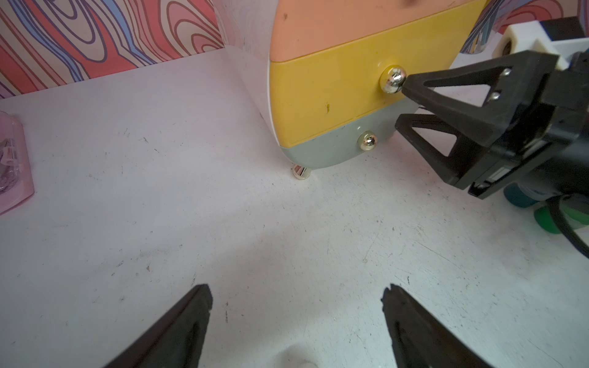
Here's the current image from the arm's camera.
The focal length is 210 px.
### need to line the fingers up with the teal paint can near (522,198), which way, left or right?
right

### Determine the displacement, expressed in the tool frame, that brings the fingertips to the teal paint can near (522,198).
0.290 m to the right, then 0.050 m down, then 0.163 m forward

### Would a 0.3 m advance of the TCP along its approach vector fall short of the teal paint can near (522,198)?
No

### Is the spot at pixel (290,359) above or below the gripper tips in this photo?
Below

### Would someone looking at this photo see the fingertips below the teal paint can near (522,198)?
Yes

